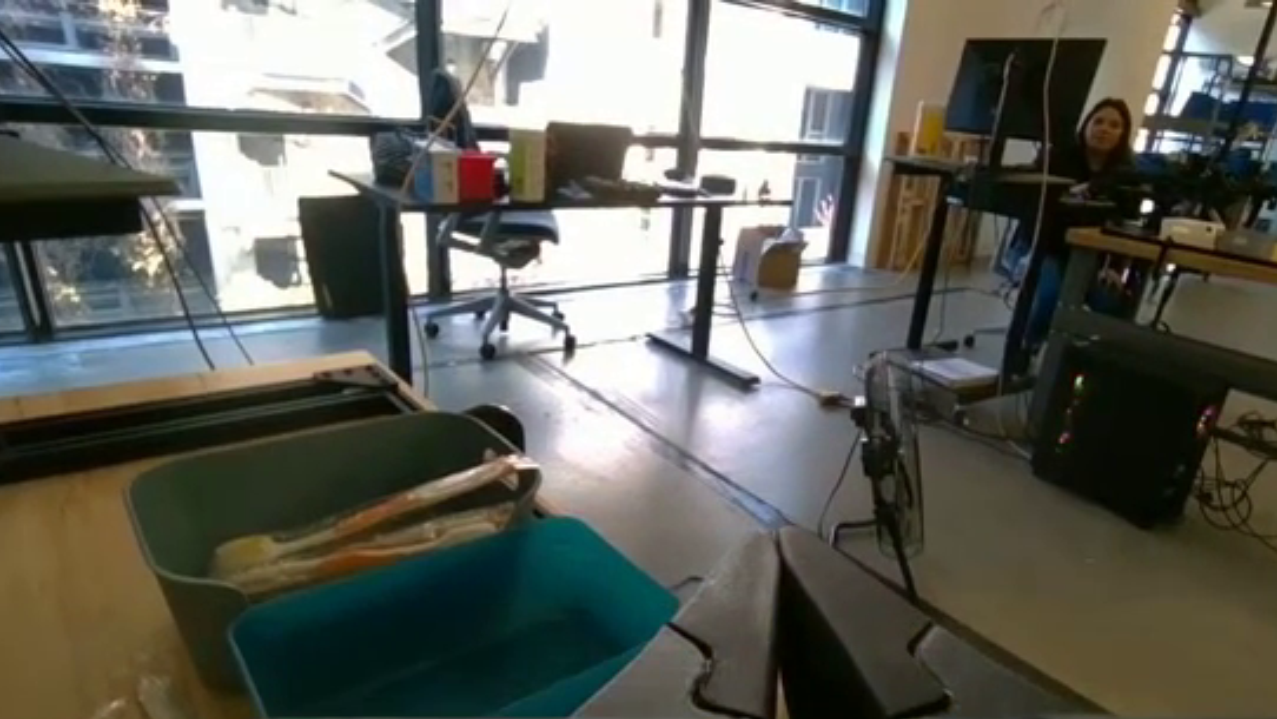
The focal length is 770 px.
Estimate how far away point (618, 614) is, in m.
0.43
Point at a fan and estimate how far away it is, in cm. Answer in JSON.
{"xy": [882, 411], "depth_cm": 193.5}
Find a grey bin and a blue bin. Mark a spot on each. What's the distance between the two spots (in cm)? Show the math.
Grey bin: pixel (260, 486), depth ≈ 46.8 cm
Blue bin: pixel (491, 628), depth ≈ 43.9 cm
Gap across the image ≈ 17.1 cm
Depth gap = 46.8 - 43.9 = 2.9 cm
Total distance = √(gap across the image² + depth gap²) = √(17.1² + 2.9²) = 17.3 cm
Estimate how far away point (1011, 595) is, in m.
2.04
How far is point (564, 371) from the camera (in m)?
3.23
